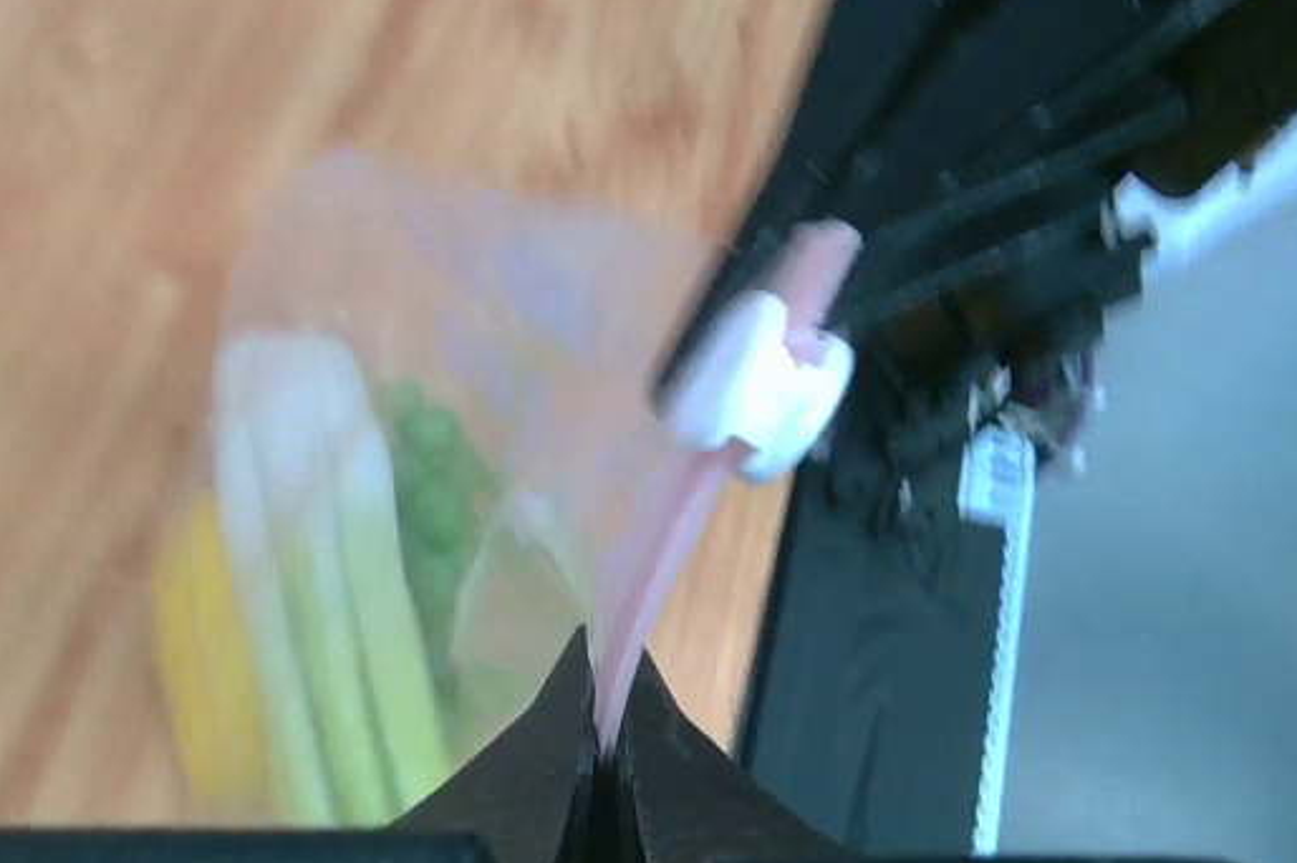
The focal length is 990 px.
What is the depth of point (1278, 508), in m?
0.570
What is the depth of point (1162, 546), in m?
0.536
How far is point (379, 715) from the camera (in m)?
0.348
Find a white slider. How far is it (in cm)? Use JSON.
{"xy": [743, 387], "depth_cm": 12.2}
